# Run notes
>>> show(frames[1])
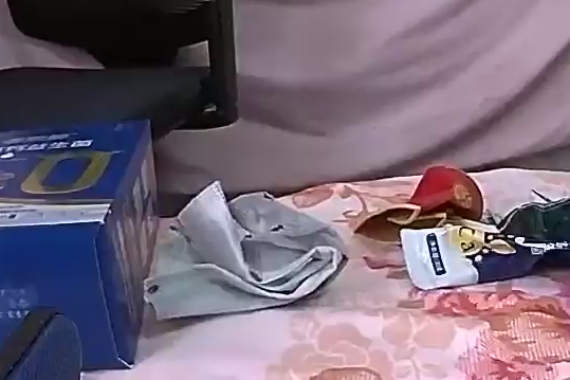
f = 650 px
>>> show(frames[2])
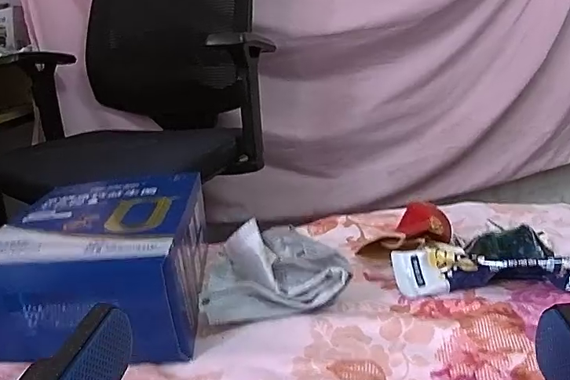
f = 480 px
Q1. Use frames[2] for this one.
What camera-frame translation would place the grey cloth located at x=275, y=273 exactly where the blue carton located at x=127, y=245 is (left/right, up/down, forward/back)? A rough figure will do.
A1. 8 cm left; 3 cm up; 6 cm back

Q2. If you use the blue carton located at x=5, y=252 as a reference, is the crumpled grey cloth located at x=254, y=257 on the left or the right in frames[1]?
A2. Right

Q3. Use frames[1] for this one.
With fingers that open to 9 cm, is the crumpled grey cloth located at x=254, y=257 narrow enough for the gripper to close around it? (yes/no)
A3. Yes

